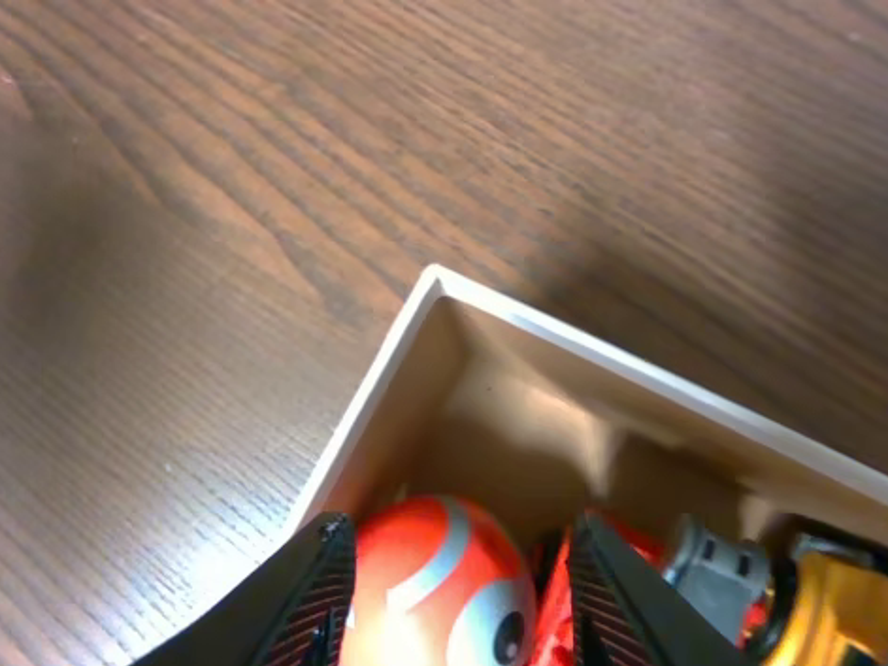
What's the move from fingertips to the red-and-white rounded toy, per gripper axis in centimeters?
0.4 to the left; 4.9 down; 3.1 forward
